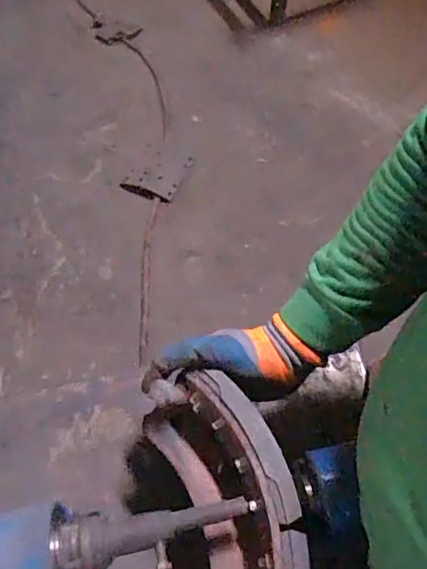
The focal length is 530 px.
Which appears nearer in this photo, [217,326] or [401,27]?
[217,326]

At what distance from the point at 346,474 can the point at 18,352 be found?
1129 mm

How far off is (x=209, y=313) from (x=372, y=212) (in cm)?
100.9

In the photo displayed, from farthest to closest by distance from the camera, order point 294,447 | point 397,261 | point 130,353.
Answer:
1. point 130,353
2. point 294,447
3. point 397,261

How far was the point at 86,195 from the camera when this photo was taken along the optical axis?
5.367ft

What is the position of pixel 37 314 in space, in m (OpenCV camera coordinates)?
(-0.486, 0.083, 1.443)

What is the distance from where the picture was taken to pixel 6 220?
5.303 ft

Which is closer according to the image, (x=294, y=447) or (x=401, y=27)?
(x=294, y=447)

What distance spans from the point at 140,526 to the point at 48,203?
4.463 feet

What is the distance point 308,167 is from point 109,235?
664mm

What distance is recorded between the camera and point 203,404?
48.2 centimetres

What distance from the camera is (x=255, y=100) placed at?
1.739m

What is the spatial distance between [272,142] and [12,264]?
0.907 m

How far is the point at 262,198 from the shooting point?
5.388 feet

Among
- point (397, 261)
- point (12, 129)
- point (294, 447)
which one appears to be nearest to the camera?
point (397, 261)

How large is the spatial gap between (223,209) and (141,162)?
30.7cm

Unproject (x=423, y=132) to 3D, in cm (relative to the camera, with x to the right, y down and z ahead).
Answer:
(16.0, -11.6, 40.4)

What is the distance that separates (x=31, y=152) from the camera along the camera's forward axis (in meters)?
1.676

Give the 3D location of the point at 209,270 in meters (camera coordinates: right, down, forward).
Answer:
(-0.014, -0.041, 1.501)

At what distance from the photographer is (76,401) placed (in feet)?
2.136

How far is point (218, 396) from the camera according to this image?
45.7cm

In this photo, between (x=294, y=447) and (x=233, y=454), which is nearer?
(x=233, y=454)

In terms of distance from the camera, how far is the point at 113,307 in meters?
1.443
